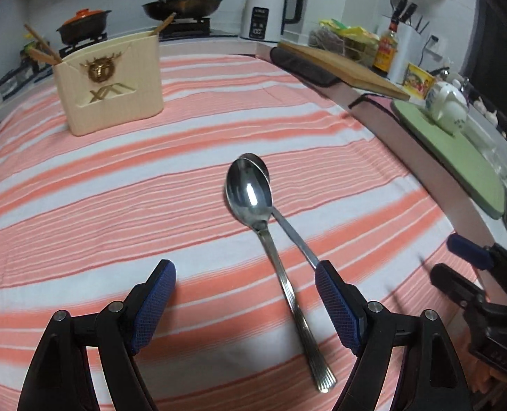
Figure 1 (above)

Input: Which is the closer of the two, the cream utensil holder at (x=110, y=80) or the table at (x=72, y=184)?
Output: The table
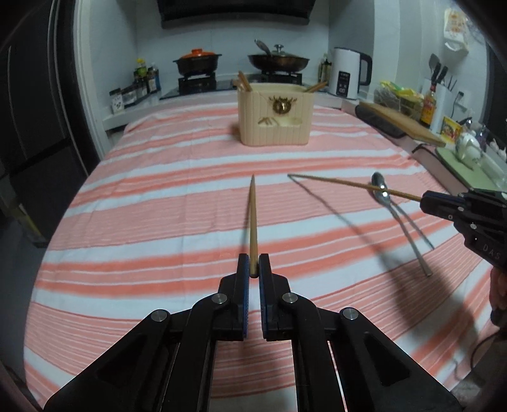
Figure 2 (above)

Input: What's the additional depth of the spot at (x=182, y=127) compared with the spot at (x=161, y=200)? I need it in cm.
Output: Around 22.3 cm
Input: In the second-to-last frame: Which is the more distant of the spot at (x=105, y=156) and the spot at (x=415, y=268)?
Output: The spot at (x=105, y=156)
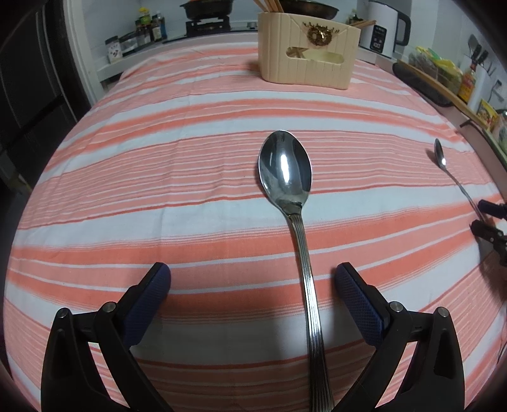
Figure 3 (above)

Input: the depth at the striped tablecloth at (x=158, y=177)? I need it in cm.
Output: Around 14.5 cm
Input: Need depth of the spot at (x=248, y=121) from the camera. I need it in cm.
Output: Around 18.5 cm
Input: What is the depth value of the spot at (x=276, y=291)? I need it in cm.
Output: Around 9.9 cm
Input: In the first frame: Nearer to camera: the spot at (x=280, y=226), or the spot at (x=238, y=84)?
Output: The spot at (x=280, y=226)
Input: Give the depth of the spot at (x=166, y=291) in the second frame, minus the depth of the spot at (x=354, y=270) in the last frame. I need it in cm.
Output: 8.5 cm
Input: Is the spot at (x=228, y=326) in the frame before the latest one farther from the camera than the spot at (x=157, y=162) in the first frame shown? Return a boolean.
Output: False
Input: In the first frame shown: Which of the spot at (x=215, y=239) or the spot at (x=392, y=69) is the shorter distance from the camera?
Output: The spot at (x=215, y=239)
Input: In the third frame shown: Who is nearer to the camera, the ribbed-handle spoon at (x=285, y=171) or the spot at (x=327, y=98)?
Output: The ribbed-handle spoon at (x=285, y=171)
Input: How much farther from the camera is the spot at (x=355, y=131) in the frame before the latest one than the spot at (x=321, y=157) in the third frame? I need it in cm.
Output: 32.6 cm
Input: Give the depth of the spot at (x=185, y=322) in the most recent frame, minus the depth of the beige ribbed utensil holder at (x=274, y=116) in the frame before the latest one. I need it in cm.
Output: -26.5 cm
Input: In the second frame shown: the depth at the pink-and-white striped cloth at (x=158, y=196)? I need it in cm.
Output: Around 28.1 cm
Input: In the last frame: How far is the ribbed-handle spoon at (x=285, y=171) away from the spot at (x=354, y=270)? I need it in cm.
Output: Around 7.8 cm
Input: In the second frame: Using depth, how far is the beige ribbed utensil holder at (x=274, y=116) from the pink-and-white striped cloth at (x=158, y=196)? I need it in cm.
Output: Around 26.1 cm
